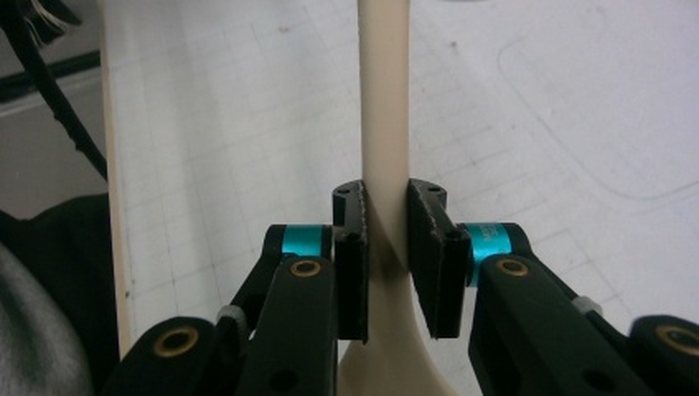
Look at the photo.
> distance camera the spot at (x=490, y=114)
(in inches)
The camera is 9.3 inches from the spot at (x=490, y=114).
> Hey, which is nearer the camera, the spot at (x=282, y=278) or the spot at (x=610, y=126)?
The spot at (x=282, y=278).
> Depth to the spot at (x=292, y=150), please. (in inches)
It's about 9.2 inches away.
